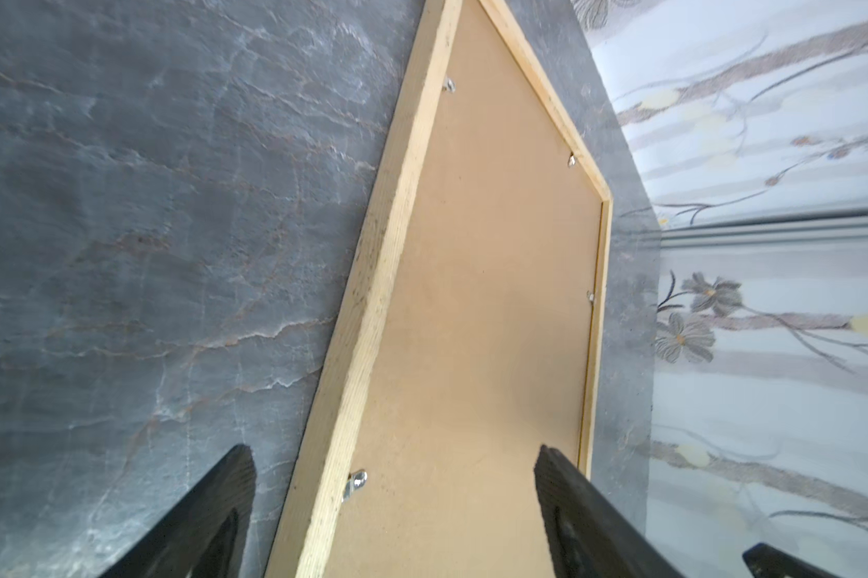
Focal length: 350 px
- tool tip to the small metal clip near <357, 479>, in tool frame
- left by 1.8 centimetres; down by 7.4 centimetres; forward by 4.4 centimetres
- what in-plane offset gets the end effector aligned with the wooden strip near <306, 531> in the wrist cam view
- left by 3.6 centimetres; down by 6.5 centimetres
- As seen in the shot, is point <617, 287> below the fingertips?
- no
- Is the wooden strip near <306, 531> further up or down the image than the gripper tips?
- down
